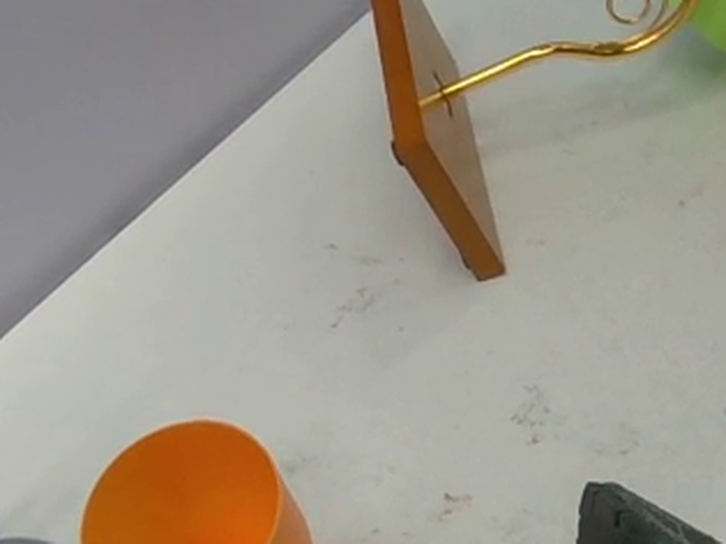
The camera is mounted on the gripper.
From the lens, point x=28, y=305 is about 0.721 metres away.
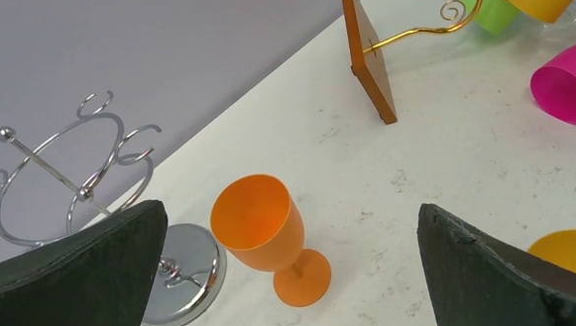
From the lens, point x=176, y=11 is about 0.644 metres away.
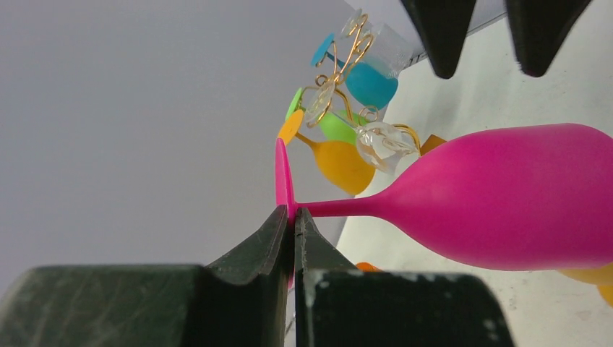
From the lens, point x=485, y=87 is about 0.676 metres away.
